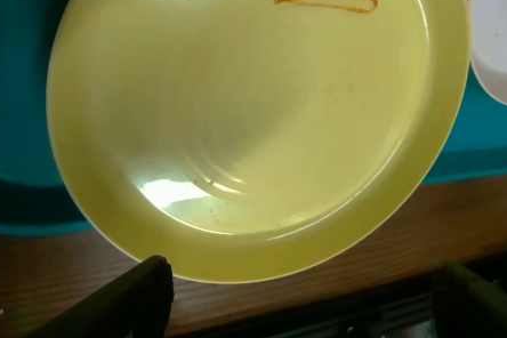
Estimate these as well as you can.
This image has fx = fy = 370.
I need to point straight at the plate @ (251, 110). How much left/right, how much up/down (metres)? Format: JSON Use signs: + is right and down.
Answer:
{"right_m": -0.024, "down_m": -0.010}
What's the along-axis gap between the gripper tips and the plate @ (251, 110) (metres)? Format: JSON
Answer:
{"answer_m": 0.092}
